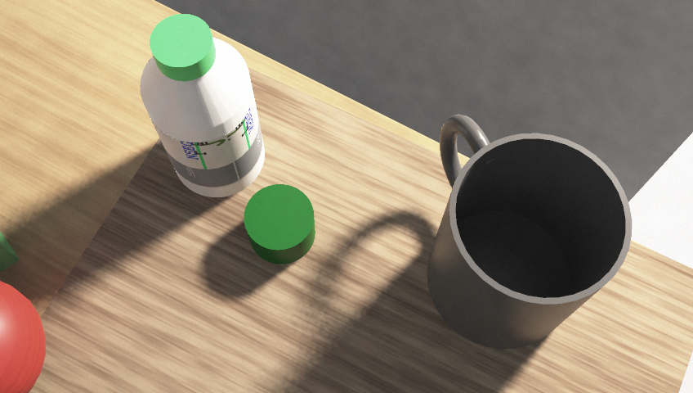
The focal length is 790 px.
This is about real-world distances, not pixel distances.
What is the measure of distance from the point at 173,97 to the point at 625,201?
0.226 meters

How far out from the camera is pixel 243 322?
0.461 metres

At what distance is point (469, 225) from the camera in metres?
0.480

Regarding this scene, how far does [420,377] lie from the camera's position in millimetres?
450

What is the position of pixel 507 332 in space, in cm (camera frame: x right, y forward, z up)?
(8.4, 41.7, -7.1)

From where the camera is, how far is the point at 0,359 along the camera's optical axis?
0.392 metres

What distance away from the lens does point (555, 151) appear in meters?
0.400

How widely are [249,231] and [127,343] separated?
0.096m

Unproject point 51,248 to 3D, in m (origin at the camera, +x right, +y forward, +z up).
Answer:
(-0.177, 0.477, -0.031)

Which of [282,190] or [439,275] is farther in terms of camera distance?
[282,190]

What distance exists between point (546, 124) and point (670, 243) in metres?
0.451

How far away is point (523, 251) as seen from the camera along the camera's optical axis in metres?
0.474

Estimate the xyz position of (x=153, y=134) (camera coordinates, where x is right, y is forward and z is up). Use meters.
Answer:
(-0.123, 0.506, 0.039)

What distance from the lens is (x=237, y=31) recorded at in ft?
3.920

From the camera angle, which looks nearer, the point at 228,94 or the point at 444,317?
the point at 228,94

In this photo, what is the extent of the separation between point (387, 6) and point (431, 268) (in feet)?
1.820

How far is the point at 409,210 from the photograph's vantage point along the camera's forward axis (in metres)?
0.488

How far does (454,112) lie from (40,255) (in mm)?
691

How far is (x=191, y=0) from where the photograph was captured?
1.186 metres

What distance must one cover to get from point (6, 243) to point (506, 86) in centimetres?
64.0
